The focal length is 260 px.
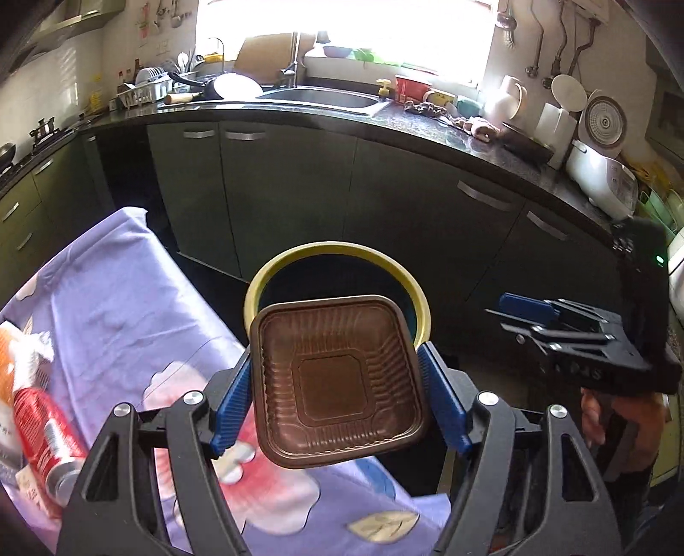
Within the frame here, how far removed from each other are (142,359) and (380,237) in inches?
24.72

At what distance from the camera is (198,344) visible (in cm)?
21.6

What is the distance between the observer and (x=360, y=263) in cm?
41.6

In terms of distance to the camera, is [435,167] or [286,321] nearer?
[286,321]

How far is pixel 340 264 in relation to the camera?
1.376 feet

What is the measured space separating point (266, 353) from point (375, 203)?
58.8 cm

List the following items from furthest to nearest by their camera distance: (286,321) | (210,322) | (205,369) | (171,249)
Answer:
(171,249), (210,322), (205,369), (286,321)

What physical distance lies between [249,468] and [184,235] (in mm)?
1155

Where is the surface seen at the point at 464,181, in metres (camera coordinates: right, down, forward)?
(0.276, -0.220, 0.510)

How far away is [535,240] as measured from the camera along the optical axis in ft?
1.71

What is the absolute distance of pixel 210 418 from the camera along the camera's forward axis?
66mm

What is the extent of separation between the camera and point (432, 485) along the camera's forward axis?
2.108 ft

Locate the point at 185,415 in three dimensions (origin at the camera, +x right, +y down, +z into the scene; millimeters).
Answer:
(-46, 40, 61)

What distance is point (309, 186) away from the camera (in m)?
0.67

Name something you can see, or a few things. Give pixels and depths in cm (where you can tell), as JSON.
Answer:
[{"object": "table", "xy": [127, 299], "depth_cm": 23.1}, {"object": "brown square plastic tray", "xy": [337, 380], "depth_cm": 11.7}, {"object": "red can", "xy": [43, 432]}, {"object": "yellow-rimmed dark bin", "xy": [256, 290], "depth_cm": 32.5}]

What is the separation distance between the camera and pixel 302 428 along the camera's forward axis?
3.67 inches

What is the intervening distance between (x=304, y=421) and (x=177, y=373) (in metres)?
0.16

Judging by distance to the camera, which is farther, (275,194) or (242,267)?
(242,267)
